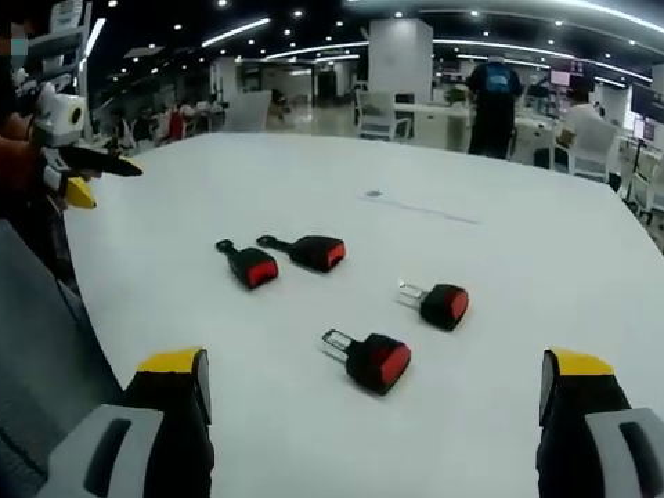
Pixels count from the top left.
What's the length of the vector from the spot at pixel column 476, row 115 to the spot at pixel column 417, row 180 (meters)? It's about 2.17 meters.
Depth of the spot at pixel column 508, row 8 from the viewer (meters)? Maybe 2.79 meters.
Give me the depth of the spot at pixel column 154, row 50. (in meters) Looks like 4.23 meters.
How much distance lies between the spot at pixel column 275, row 44 and the spot at pixel column 154, row 50, point to point (meters)? 2.75 meters or so.
Pick the nearer of the spot at pixel column 302, row 172 and the spot at pixel column 476, row 115. It's the spot at pixel column 302, row 172.
Is the spot at pixel column 227, row 376 more in the foreground than the spot at pixel column 275, row 44? Yes
What distance separates the spot at pixel column 417, row 180 from the camera (meters)? The spot at pixel column 417, row 180 sits about 0.73 meters away.
